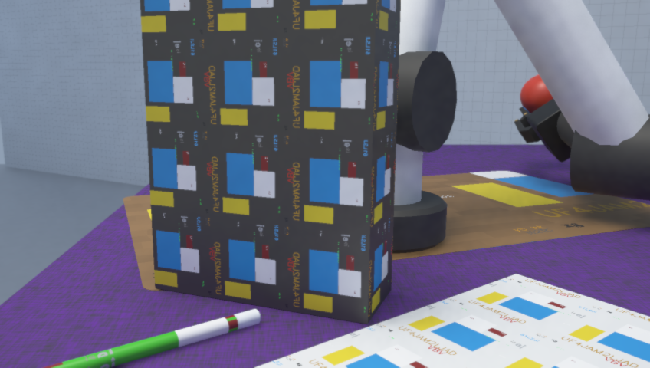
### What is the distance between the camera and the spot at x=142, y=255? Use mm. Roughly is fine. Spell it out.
Four hundred thirty-four millimetres.

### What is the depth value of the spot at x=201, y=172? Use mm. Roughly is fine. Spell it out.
Three hundred thirty-seven millimetres.

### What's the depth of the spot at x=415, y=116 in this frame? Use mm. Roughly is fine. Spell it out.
Four hundred nineteen millimetres.

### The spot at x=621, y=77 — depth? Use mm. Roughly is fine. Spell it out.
Four hundred ninety-five millimetres.

